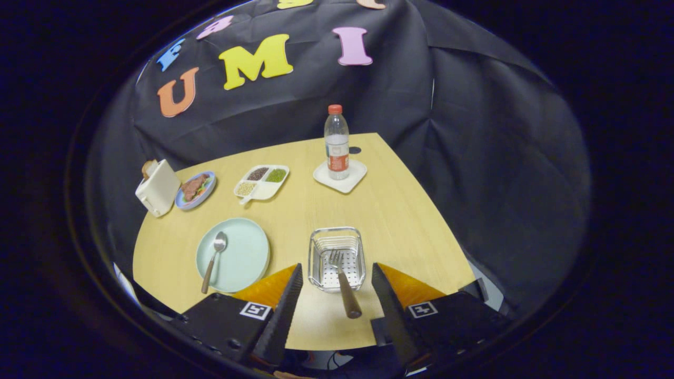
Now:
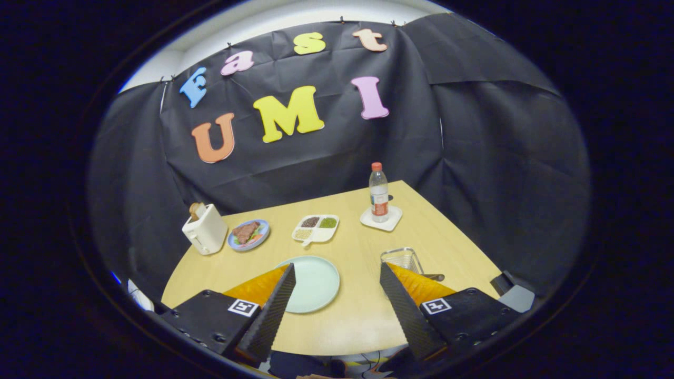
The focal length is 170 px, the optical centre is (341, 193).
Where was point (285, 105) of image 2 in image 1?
[252, 53]
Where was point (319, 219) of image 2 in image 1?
[268, 170]
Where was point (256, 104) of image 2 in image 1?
[221, 55]
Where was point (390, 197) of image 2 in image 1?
[357, 149]
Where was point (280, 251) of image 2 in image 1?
[221, 210]
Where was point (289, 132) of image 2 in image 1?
[253, 78]
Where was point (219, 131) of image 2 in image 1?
[182, 85]
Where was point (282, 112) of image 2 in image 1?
[247, 60]
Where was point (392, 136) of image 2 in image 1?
[372, 86]
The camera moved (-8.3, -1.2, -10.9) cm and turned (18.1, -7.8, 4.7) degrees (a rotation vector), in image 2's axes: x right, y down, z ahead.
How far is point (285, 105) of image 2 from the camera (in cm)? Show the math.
In image 1: (252, 53)
Lens distortion: too large to triangulate
Depth ≈ 76.9 cm
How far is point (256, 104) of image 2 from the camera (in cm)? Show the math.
In image 1: (221, 55)
Lens distortion: too large to triangulate
Depth ≈ 72.7 cm
